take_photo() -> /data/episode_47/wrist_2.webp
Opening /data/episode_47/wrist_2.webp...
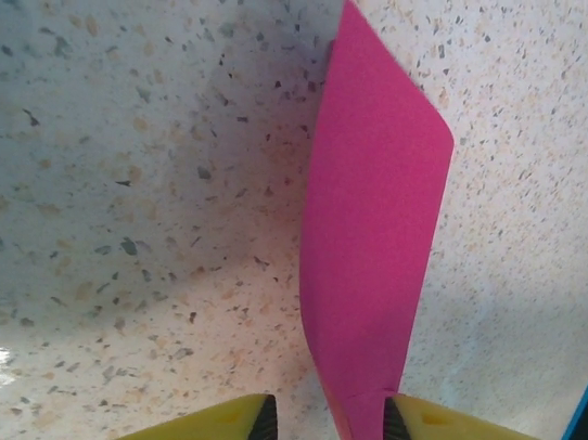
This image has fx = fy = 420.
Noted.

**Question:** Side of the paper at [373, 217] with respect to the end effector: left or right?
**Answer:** right

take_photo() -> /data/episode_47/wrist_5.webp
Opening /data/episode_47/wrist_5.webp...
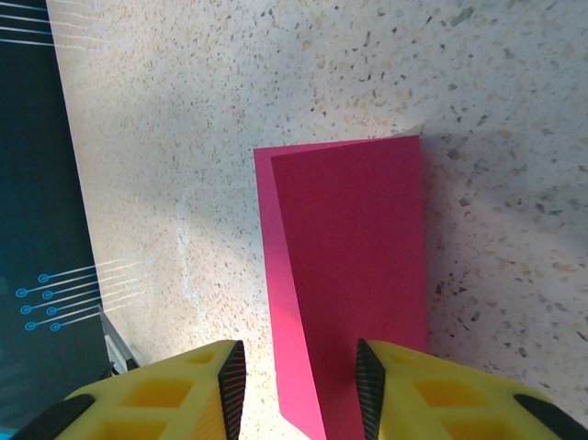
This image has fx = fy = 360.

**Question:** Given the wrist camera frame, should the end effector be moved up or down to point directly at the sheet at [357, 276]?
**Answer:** up

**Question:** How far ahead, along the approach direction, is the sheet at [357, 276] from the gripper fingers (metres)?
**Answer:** 0.02

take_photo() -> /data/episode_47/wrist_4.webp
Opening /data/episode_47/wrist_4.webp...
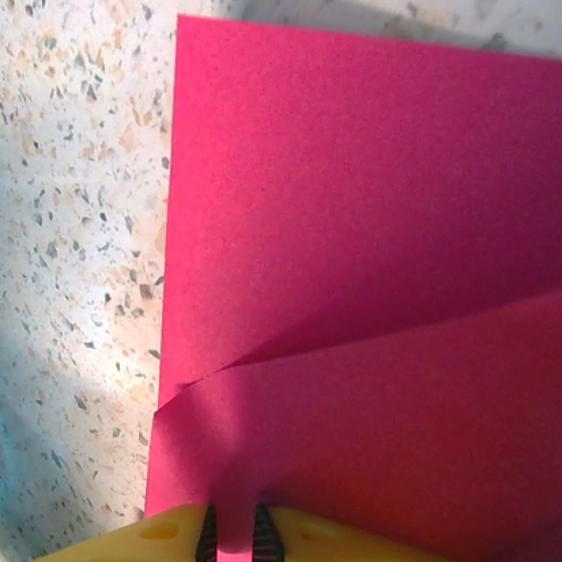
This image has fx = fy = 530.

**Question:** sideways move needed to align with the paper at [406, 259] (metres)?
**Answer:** 0.02 right

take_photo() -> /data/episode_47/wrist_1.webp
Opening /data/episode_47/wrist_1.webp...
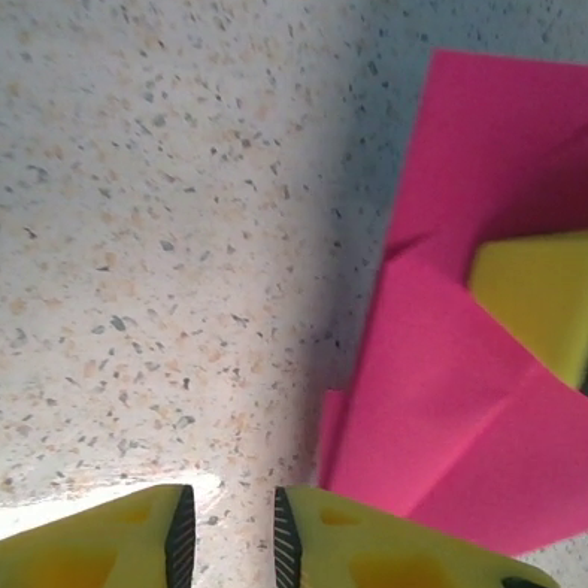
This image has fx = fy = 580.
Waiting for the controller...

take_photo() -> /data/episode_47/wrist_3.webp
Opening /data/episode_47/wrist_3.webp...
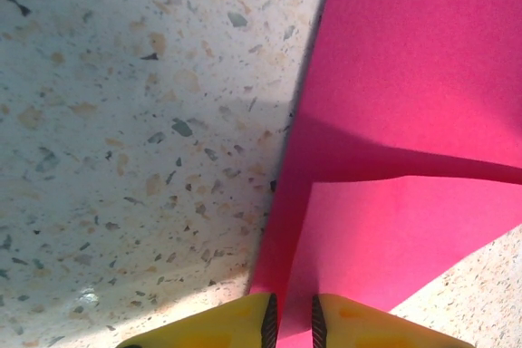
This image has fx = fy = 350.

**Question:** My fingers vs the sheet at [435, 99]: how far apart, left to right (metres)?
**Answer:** 0.04 right

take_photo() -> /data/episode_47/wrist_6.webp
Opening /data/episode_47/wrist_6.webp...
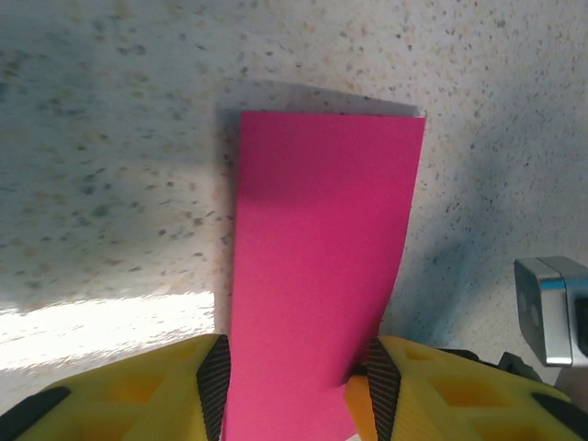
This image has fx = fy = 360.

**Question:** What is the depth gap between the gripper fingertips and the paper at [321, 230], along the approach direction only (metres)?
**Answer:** 0.06

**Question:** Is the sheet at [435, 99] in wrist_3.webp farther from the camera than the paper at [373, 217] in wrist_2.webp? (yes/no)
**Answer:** no

